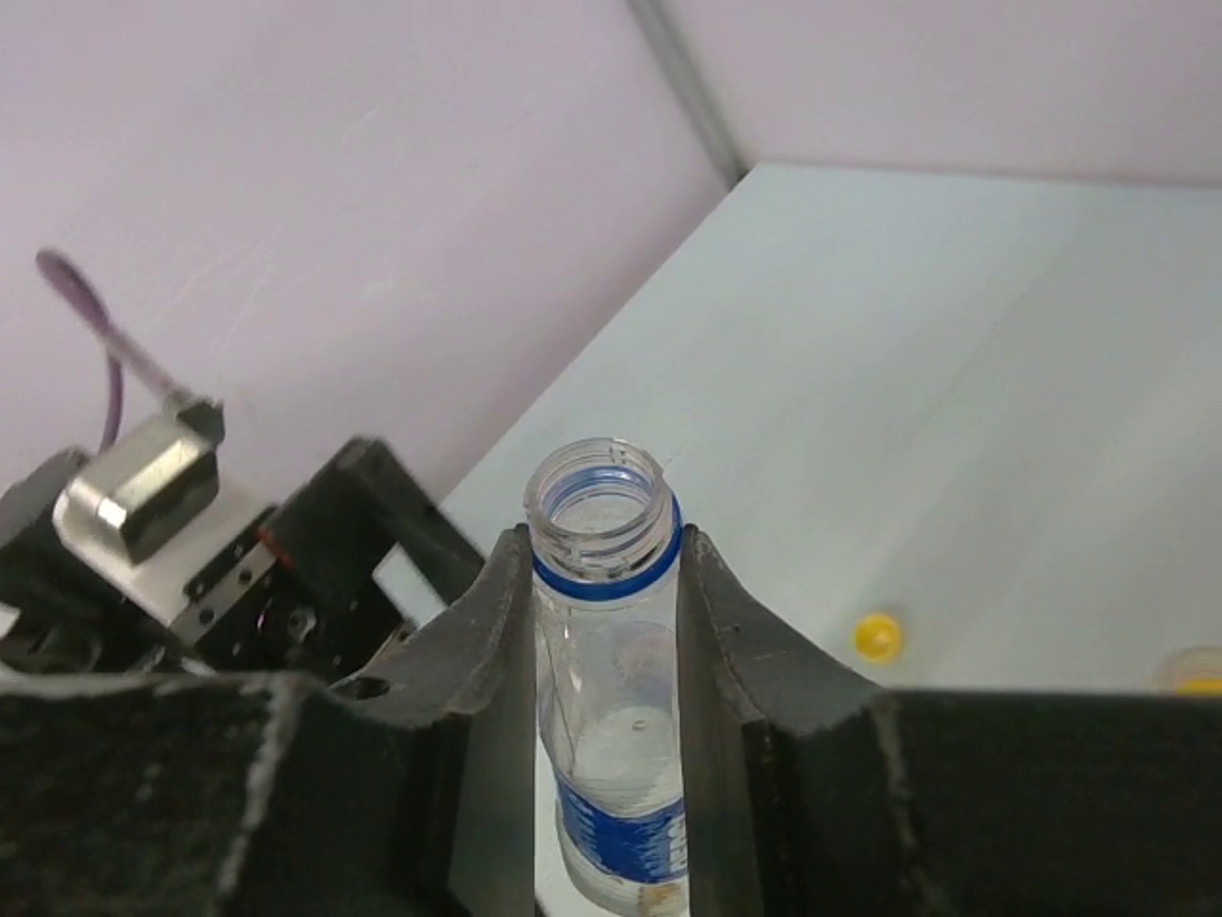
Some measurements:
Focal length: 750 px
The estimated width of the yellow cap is 3.0 cm.
